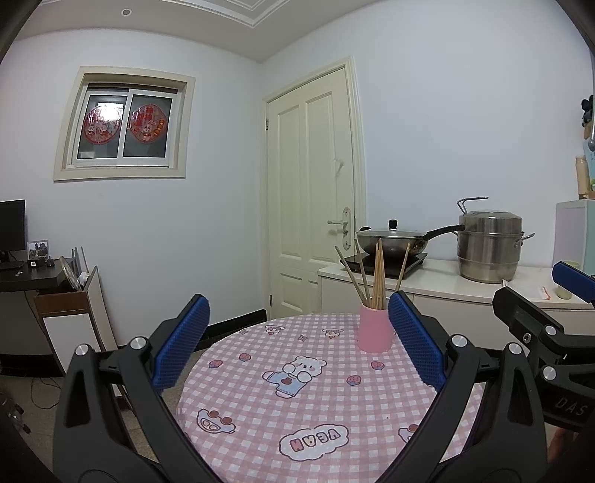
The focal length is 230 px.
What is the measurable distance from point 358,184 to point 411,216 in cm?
36.3

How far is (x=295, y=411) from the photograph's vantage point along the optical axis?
0.27 metres

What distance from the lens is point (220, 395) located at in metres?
0.30

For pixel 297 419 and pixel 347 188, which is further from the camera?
pixel 347 188

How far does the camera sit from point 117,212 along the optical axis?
3.790 ft

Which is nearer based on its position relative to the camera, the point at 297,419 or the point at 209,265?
the point at 297,419

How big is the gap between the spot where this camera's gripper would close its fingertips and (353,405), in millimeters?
296

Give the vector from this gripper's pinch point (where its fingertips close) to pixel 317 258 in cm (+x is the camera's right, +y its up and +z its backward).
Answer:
(12.2, -16.1, -142.3)

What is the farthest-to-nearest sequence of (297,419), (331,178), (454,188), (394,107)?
1. (331,178)
2. (394,107)
3. (454,188)
4. (297,419)

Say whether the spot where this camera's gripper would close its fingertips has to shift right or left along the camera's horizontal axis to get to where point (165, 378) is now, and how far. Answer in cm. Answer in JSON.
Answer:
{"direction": "left", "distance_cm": 4.9}

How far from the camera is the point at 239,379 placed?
34.6 centimetres

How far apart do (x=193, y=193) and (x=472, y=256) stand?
5.560ft

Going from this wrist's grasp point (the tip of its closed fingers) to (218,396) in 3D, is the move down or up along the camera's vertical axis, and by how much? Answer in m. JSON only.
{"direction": "down", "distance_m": 0.247}

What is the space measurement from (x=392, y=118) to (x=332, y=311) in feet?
3.40

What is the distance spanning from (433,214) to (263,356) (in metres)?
0.99

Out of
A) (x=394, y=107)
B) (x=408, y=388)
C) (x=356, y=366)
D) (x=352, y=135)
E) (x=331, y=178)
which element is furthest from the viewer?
(x=331, y=178)

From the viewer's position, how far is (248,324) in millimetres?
1886

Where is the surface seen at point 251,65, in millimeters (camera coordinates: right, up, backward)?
(-469, 1598, -1797)

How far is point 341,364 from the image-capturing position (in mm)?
397

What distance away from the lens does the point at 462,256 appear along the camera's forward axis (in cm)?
67.1

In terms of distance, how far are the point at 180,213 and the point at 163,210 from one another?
0.13 metres

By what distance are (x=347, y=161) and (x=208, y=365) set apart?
1262 millimetres

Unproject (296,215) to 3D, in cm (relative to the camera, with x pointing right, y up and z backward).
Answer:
(-2.3, 9.8, -167.5)

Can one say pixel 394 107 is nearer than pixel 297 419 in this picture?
No

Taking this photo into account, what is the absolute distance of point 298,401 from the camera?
0.969 feet

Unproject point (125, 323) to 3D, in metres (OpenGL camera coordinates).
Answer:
(-1.206, -0.656, -1.158)

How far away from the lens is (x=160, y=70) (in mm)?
1208
